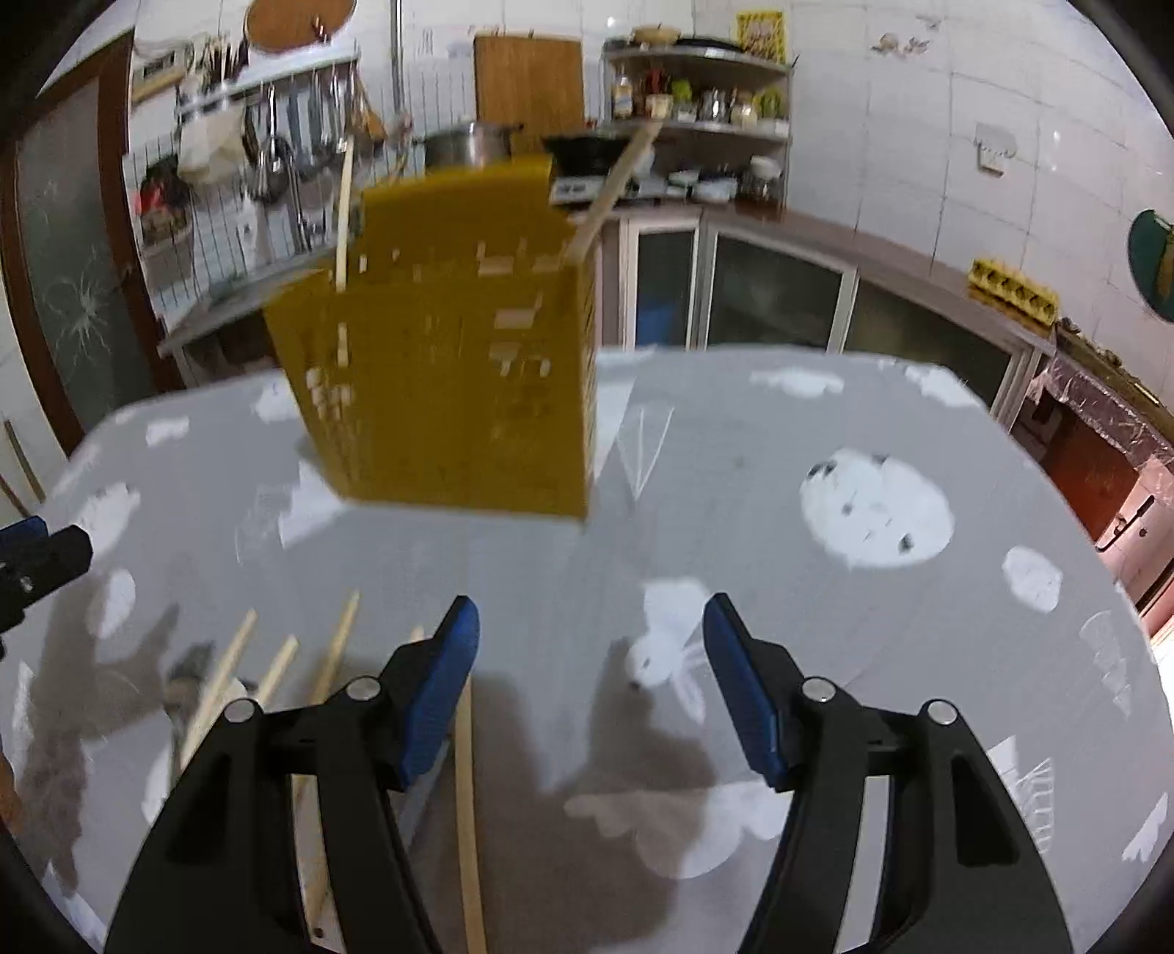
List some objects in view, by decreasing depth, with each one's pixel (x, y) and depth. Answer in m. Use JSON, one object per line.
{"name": "glass jar", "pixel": [744, 114], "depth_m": 1.188}
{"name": "gas stove", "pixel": [565, 191], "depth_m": 1.015}
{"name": "metal pot", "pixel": [473, 144], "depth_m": 0.899}
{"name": "metal ladle", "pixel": [273, 174], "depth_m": 0.797}
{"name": "yellow basket", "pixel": [453, 365], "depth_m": 0.176}
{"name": "wooden chopstick", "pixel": [327, 674], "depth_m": 0.154}
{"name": "wooden chopstick", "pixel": [270, 682], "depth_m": 0.150}

